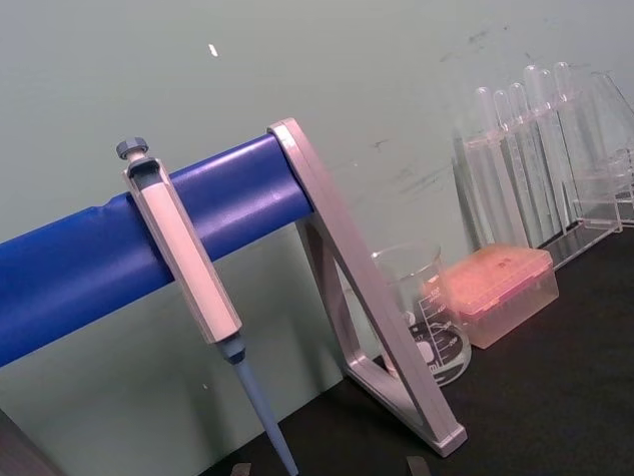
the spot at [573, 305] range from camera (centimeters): 47
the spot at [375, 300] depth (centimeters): 31
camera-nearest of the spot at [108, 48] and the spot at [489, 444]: spot at [489, 444]
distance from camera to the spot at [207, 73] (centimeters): 44
